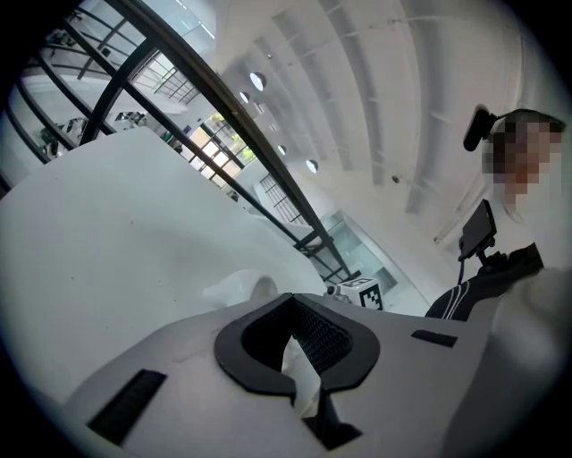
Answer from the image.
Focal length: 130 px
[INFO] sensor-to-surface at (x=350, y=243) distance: 5.54 meters
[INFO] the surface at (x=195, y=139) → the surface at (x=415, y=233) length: 9.53 meters
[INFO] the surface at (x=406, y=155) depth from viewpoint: 2.48 meters
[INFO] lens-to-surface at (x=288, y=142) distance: 6.27 meters
